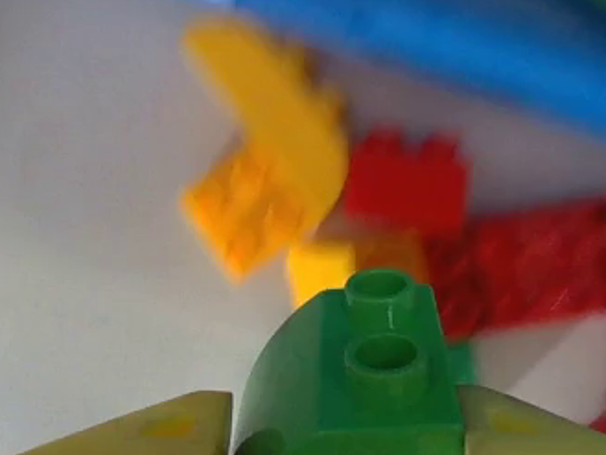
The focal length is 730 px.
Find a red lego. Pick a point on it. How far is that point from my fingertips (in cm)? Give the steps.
Where the fingertips would meet: at (340, 424), depth ≈ 9.4 cm
Red lego: at (400, 185), depth ≈ 19.2 cm
Forward = object depth − fingertip depth = 19.2 − 9.4 = 9.8 cm
Right of the fingertips ≈ 1.7 cm
Down from the fingertips ≈ -2.9 cm
Total distance = √(forward² + right² + down²) = √(9.8² + 1.7² + (-2.9)²) = 10.4 cm
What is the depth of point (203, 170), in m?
0.23
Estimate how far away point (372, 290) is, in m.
0.10
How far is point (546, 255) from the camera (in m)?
0.20
